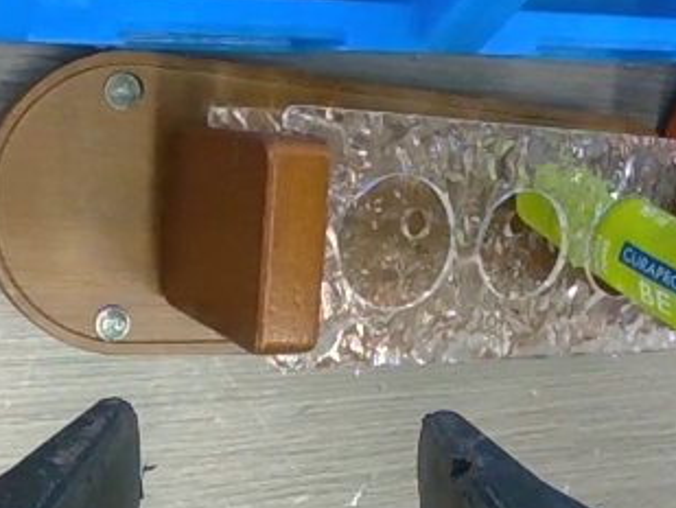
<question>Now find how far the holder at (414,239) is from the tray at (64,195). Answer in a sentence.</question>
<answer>A straight line from the tray at (64,195) to the holder at (414,239) would be 11.1 cm long.</answer>
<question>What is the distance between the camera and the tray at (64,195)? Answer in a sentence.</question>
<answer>The range from the camera to the tray at (64,195) is 29.8 cm.</answer>
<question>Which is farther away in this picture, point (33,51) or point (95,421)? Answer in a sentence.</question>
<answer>Looking at point (33,51) and point (95,421), the one further back is point (33,51).</answer>
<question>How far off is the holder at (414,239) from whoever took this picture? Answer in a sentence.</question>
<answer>Relative to the camera, the holder at (414,239) sits at a depth of 28.6 cm.</answer>
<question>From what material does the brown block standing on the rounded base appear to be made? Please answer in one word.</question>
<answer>Wood</answer>
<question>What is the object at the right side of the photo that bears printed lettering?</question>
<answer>A tube labelled CURAPROX</answer>
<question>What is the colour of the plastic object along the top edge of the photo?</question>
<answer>The object along the top edge is bright blue.</answer>
